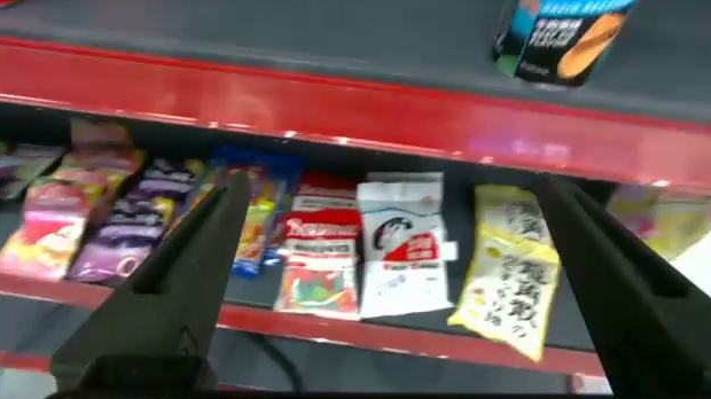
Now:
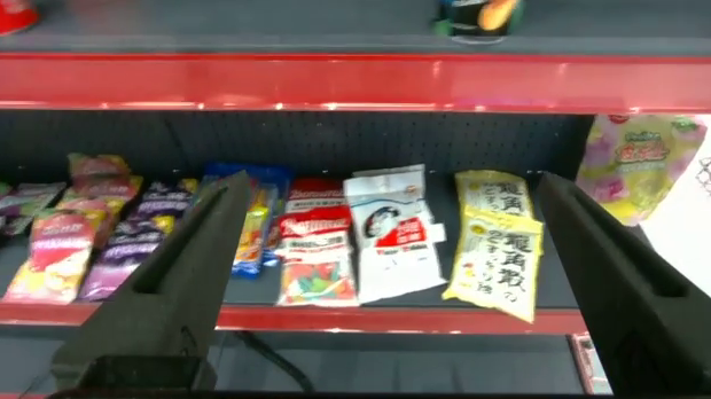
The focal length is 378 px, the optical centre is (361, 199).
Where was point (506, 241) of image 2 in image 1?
[521, 269]
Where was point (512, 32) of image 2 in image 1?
[588, 80]
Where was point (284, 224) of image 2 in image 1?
[290, 223]
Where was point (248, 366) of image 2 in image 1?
[238, 351]
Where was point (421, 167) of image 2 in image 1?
[440, 176]
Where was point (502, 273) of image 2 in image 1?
[514, 304]
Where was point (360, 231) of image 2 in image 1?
[369, 240]
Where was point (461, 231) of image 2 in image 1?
[475, 251]
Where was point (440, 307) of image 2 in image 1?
[444, 332]
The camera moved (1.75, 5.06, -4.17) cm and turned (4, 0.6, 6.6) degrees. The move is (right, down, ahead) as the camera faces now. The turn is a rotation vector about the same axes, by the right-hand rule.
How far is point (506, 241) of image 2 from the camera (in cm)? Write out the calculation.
Match in image 1: (521, 269)
Lens distortion: small
Corrected for the turn = (521, 269) rotated by (-4, -0.6, -6.6) degrees = (527, 277)
Parallax in y = 277 − 241 = 36 px
Pixels from centre = 277 − 199 = 78 px
Depth = (focal length × move down − pixels from centre × move ahead) ÷ parallax = (378 × 5.06 − 78 × (-4.17)) ÷ 36 = (1912.68 − (-325.26)) ÷ 36 = 2237.94 ÷ 36 = 62.2 cm
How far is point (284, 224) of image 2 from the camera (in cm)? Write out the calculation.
Match in image 1: (290, 223)
Lens distortion: small
Corrected for the turn = (290, 223) rotated by (-4, -0.6, -6.6) degrees = (290, 258)
Parallax in y = 258 − 224 = 34 px
Pixels from centre = 258 − 199 = 59 px
Depth = (focal length × move down − pixels from centre × move ahead) ÷ parallax = (378 × 5.06 − 59 × (-4.17)) ÷ 34 = (1912.68 − (-246.03)) ÷ 34 = 2158.71 ÷ 34 = 63.5 cm
